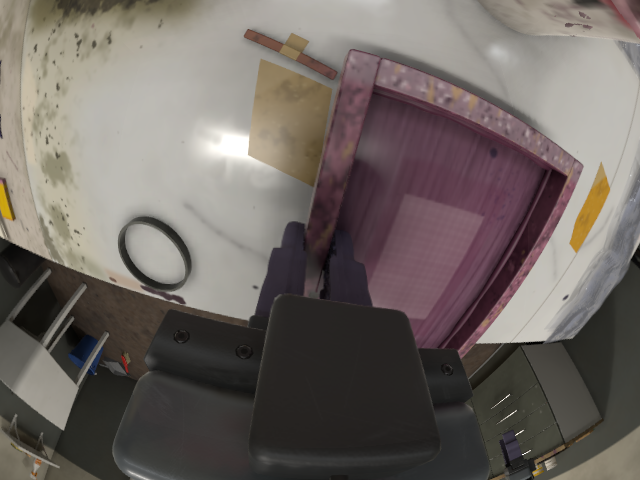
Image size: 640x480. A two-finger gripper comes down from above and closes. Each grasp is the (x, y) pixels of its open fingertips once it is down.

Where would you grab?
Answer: [[119, 220], [190, 286]]

